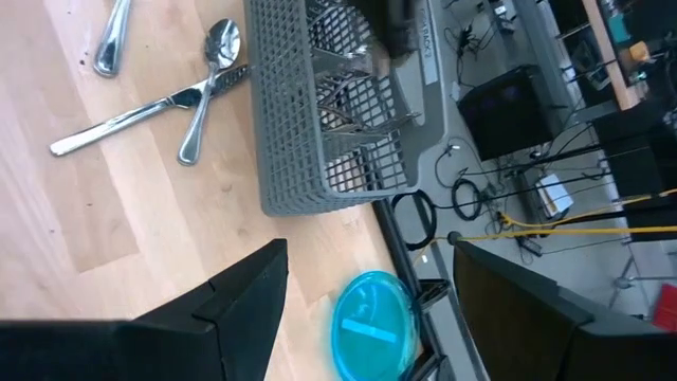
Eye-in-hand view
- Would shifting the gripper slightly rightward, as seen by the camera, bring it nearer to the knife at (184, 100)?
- No
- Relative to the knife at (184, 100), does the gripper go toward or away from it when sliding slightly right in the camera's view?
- Away from
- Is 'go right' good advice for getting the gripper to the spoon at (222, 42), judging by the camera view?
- No
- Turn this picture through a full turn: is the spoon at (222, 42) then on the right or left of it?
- Left
